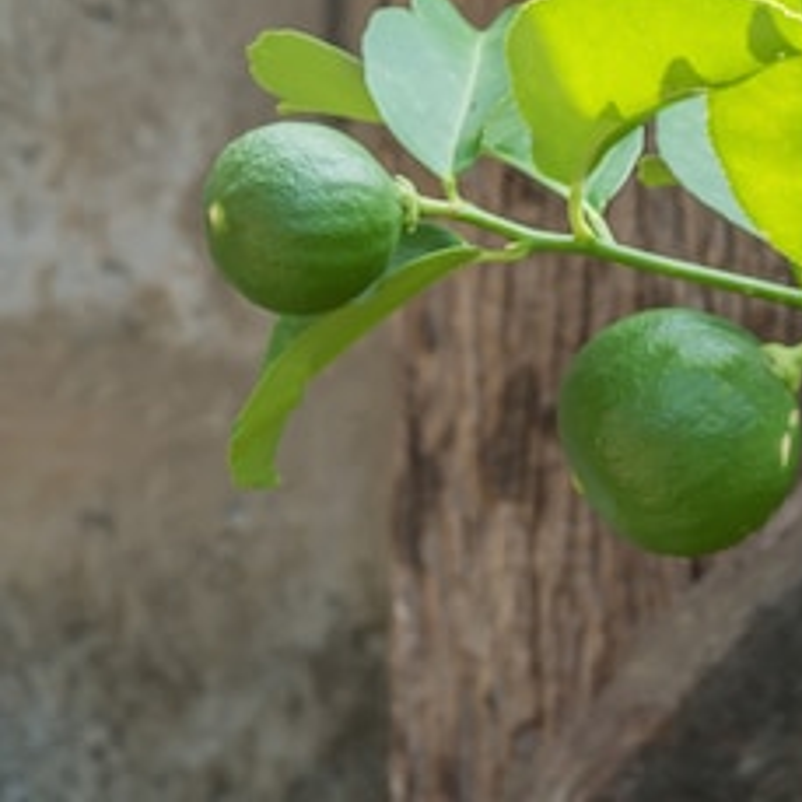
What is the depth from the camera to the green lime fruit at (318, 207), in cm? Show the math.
Opposite edges: (204, 218), (407, 218)
Real size across the line of sight ≈ 3.2 cm
Size in the image = 407 - 204 = 203 px
Focal length ≈ 7690 px
Distance from the camera = focal length * real size / size in the image = 7690 * 3.2 / 203 = 121.2 cm
